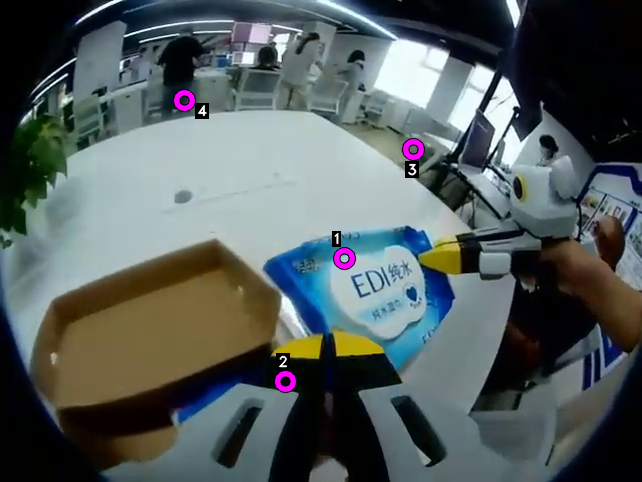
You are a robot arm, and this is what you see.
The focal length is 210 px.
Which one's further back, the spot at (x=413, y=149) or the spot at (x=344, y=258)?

It's the spot at (x=413, y=149).

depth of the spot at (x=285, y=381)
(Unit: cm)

About 6.6 centimetres.

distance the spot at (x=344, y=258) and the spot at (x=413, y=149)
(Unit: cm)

Roughly 250.4 centimetres in a straight line.

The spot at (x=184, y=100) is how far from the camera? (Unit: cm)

It's 162.3 centimetres away.

